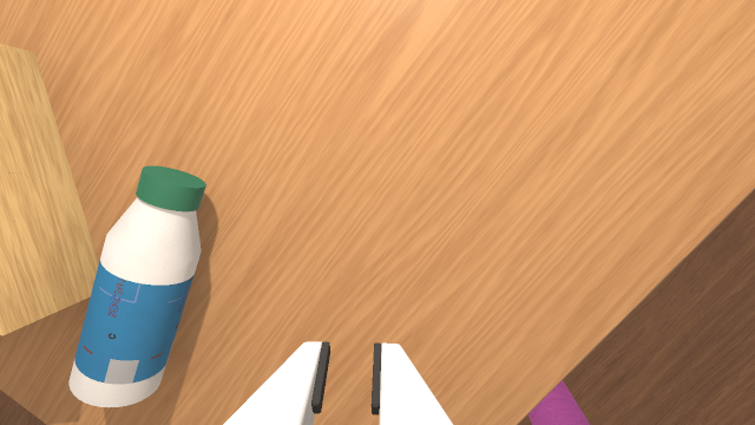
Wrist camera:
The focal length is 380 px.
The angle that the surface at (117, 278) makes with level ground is 2 deg.
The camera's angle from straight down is 11 deg.
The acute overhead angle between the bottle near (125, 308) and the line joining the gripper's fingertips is 69 deg.
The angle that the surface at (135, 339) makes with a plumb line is 52 deg.
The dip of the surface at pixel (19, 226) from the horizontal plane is 90 deg.
